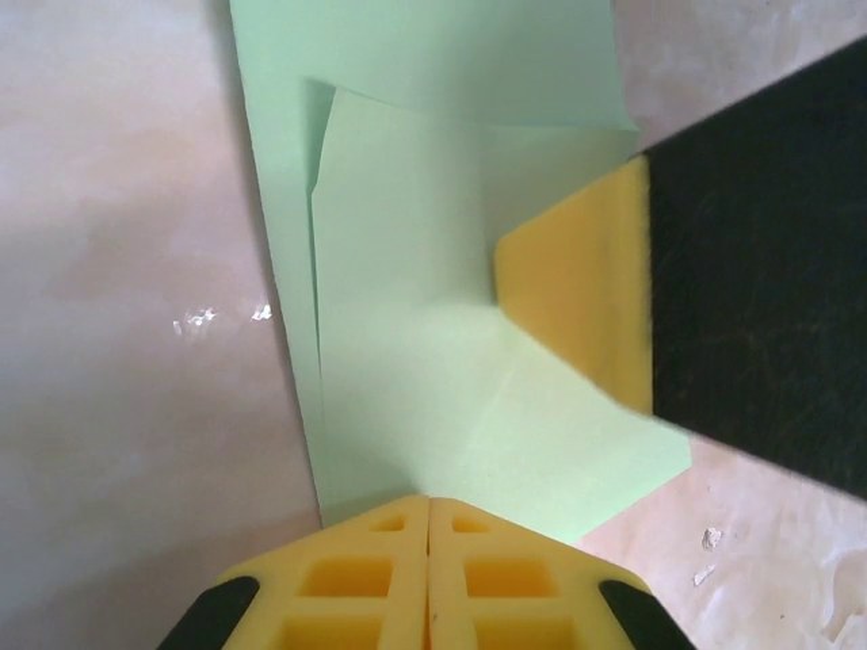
How far left or right of the fingertips is the paper located at 407,270? I need it in millimetres.
left by 4 millimetres
How far should the end effector advance along its axis to be level with the paper located at 407,270? I need it in millimetres.
22 millimetres
How far do you have to raise or lower the gripper, in its own frame, to point straight at the paper located at 407,270? I need it in millimetres.
up by 39 millimetres
